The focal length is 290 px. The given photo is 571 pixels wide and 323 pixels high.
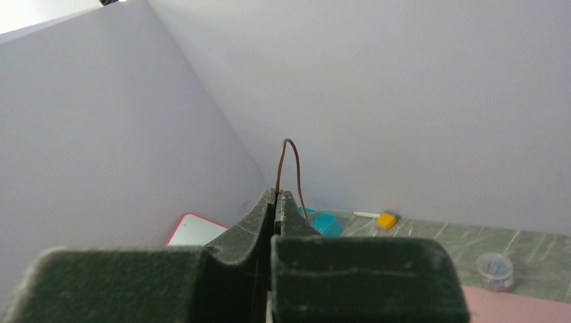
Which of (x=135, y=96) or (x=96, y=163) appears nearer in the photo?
(x=96, y=163)

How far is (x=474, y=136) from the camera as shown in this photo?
59.0 cm

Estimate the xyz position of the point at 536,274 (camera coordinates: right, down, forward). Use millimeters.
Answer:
(487, 227, 571)

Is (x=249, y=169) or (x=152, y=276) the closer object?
(x=152, y=276)

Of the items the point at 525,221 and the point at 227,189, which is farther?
the point at 227,189

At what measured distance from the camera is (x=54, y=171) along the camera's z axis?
0.695 metres

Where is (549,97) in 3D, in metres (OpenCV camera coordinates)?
(0.428, -0.103, 0.478)

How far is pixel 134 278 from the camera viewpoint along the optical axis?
31mm

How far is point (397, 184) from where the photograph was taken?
0.788 m

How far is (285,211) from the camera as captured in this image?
0.106 meters

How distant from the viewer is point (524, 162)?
0.566 m

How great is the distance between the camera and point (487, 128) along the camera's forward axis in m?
0.565

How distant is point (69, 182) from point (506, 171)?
100.1 centimetres

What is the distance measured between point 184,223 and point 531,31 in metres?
0.914

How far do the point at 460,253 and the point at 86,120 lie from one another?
0.982 meters

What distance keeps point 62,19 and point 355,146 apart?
81.0 cm

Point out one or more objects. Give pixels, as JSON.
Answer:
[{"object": "thin brown cable", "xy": [297, 164]}]

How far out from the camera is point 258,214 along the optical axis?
10.5cm
